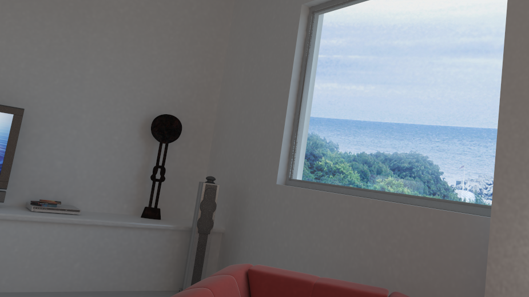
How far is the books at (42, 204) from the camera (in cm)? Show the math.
Opposite edges: (30, 203), (56, 205)
Actual size ~ 25.2 cm
Size in pixels = sqrt((56 - 30)**2 + (205 - 203)**2) = 26 px
Focal length ~ 510 px
Depth = focal length * actual size / size in pixels = 510 * 25.2 / 26 = 494.3 cm
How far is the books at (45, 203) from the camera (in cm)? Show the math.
Opposite edges: (30, 202), (60, 203)
Actual size ~ 28.5 cm
Size in pixels = sqrt((60 - 30)**2 + (203 - 202)**2) = 30 px
Depth = focal length * actual size / size in pixels = 510 * 28.5 / 30 = 484.5 cm
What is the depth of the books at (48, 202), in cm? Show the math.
Opposite edges: (38, 201), (61, 203)
Actual size ~ 22.0 cm
Size in pixels = sqrt((61 - 38)**2 + (203 - 201)**2) = 23 px
Depth = focal length * actual size / size in pixels = 510 * 22.0 / 23 = 487.8 cm
